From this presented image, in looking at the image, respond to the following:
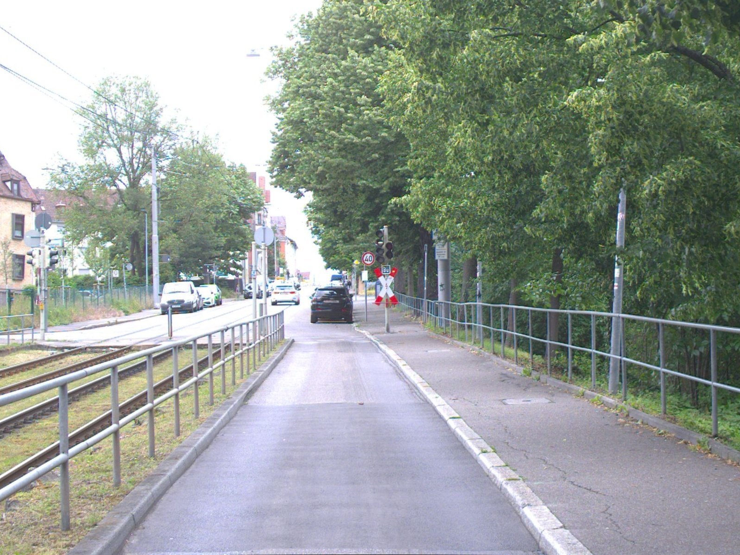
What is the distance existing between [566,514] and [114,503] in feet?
9.48

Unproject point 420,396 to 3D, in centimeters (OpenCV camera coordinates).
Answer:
(69, 163, 2187)

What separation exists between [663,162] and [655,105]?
0.77m

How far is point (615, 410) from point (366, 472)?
5.11m

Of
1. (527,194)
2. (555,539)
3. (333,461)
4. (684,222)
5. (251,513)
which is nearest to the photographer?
(555,539)

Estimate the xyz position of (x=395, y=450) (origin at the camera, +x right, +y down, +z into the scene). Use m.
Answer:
(0.23, 1.54, 14.21)

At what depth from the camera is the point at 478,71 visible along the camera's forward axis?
15.5 metres

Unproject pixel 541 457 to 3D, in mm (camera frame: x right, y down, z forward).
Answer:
(1391, 1450, 12877)

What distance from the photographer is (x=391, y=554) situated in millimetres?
8887

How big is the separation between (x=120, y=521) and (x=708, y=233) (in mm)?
5305

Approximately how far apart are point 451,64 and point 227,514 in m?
6.14

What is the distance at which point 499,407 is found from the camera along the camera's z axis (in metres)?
18.0

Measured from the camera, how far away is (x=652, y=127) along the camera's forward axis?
11941 mm

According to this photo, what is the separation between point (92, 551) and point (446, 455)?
19.2ft

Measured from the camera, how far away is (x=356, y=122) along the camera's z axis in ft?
142

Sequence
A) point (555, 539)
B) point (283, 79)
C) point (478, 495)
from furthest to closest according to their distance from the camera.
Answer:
point (283, 79) → point (478, 495) → point (555, 539)

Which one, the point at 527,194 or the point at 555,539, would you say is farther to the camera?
the point at 527,194

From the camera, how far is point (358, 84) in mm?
42455

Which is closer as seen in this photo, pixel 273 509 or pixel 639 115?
pixel 273 509

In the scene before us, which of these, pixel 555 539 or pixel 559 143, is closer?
pixel 555 539

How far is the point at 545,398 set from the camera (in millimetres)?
19252

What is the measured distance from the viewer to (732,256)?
12643mm

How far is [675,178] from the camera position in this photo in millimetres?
12865
